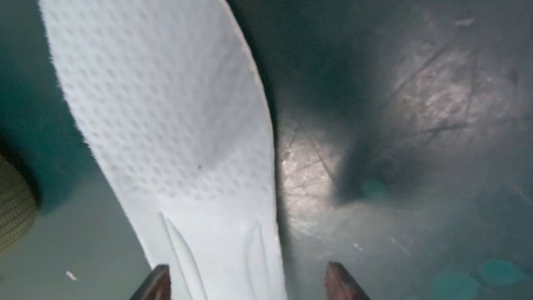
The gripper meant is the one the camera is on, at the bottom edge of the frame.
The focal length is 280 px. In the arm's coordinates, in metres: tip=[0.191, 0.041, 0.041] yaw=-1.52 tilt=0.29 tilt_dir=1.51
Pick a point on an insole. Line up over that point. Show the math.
Insole: pixel (156, 71)
Going straight down, the gripper lands at: (260, 220)
Gap right in the image ~ -0.043 m
Gap up in the image ~ 0.058 m
Image right, in the arm's axes = (cos(yaw), sin(yaw)) = (cos(-1.52), sin(-1.52)) = (0.051, -0.999)
Image up, in the arm's axes = (-sin(yaw), cos(yaw)) = (0.999, 0.051)
Move = gap right * image right + gap up * image up = -0.043 * (0.051, -0.999) + 0.058 * (0.999, 0.051) = (0.056, 0.046) m
New position = tip + move = (0.191, 0.041) + (0.056, 0.046) = (0.247, 0.087) m
Length of the move = sqrt(0.056**2 + 0.046**2) = 0.072 m
Lined up before the move (within 0.02 m)? 0.072 >= 0.02, so no
